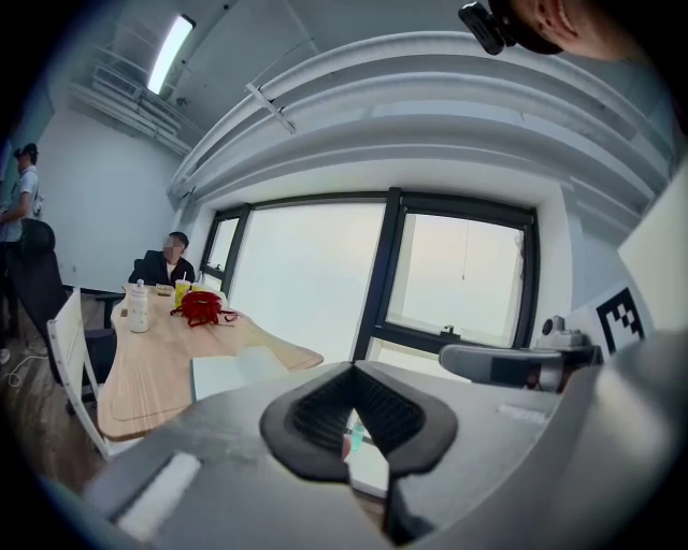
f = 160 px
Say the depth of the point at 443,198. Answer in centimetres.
84.9
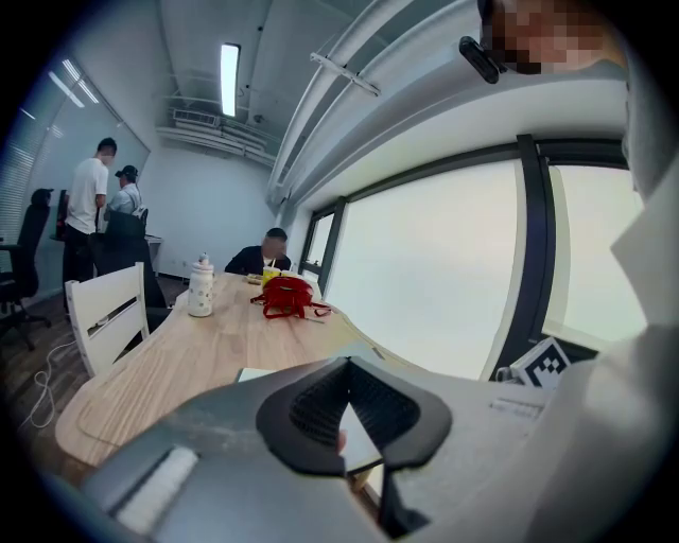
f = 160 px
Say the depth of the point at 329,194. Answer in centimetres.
170.7
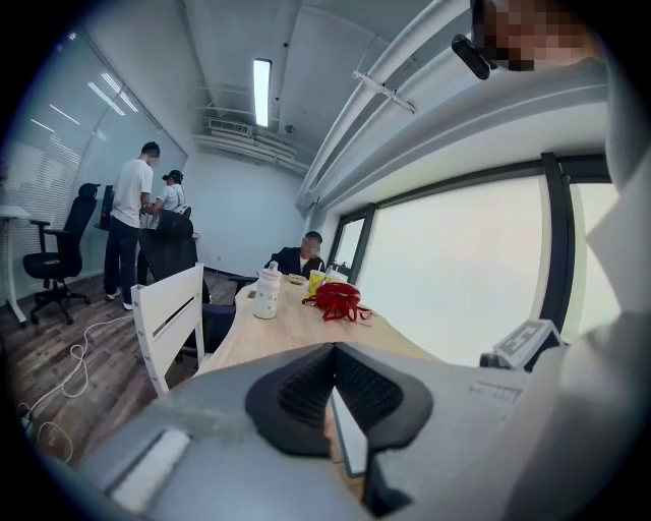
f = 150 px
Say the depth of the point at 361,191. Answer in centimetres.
151.4
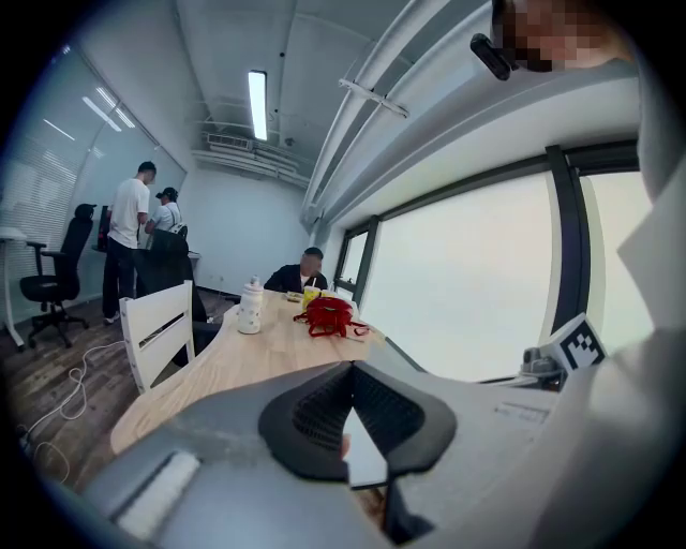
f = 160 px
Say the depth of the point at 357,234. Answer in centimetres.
220.2
